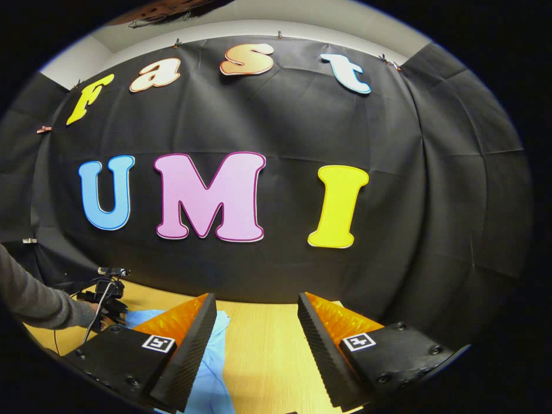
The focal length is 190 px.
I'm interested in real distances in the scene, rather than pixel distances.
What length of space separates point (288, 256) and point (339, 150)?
0.421 m

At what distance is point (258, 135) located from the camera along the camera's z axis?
0.526 m

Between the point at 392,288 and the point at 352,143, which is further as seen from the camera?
the point at 392,288

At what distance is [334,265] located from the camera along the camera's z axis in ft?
2.010

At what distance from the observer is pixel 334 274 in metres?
0.622

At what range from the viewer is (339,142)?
0.550 metres

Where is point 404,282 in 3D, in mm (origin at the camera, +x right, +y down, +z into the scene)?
(589, 369, 630)

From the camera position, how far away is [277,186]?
54.9cm

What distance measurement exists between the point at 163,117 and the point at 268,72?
16.07 inches

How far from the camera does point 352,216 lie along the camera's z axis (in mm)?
584

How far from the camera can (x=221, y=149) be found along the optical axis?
1.695 feet

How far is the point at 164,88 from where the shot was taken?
0.465 metres

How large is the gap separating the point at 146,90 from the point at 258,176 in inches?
23.84

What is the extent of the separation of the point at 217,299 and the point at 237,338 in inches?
9.80

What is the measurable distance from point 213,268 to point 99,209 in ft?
1.688

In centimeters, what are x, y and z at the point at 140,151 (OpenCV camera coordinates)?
(-44.3, -21.5, 47.7)

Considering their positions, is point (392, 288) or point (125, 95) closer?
point (125, 95)

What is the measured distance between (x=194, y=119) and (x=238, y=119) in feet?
0.469

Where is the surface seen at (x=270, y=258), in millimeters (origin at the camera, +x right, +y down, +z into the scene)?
(-15, 188, 584)

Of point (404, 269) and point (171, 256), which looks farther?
point (404, 269)

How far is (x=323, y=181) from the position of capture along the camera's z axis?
55.5 cm
